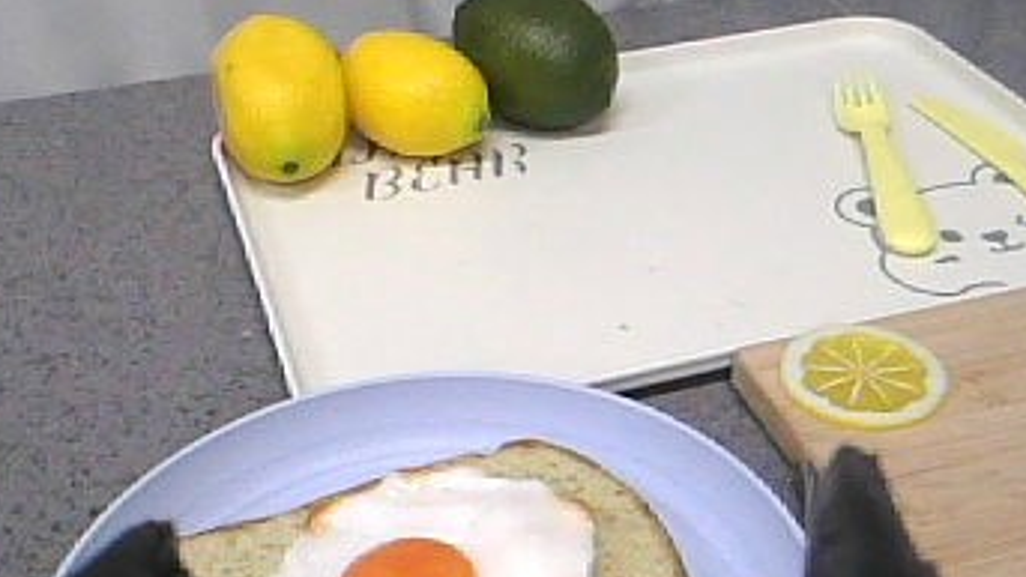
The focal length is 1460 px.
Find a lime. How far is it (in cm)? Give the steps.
Location: (539, 43)
Endpoints: (488, 81), (600, 17)
Apparent span = sqrt((600 - 488)^2 + (81 - 17)^2) = 129 px
True span: about 6.1 cm
Distance = focal length * true span / apparent span = 1460 * 6.1 / 129 = 69.0 cm
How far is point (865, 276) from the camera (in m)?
0.604
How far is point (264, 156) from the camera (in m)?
0.657
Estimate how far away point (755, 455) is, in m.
0.514
